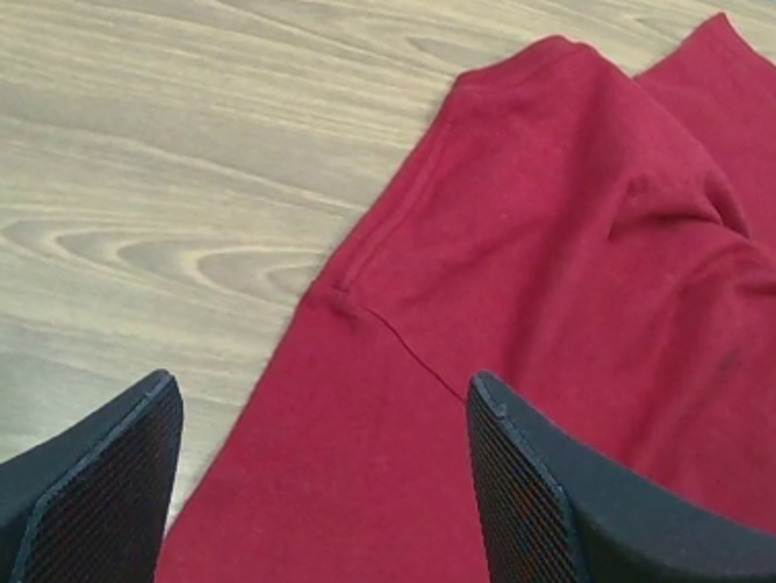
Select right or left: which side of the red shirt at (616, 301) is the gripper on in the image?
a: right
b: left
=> b: left
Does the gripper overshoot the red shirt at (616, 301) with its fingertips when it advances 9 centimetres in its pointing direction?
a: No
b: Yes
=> a: No
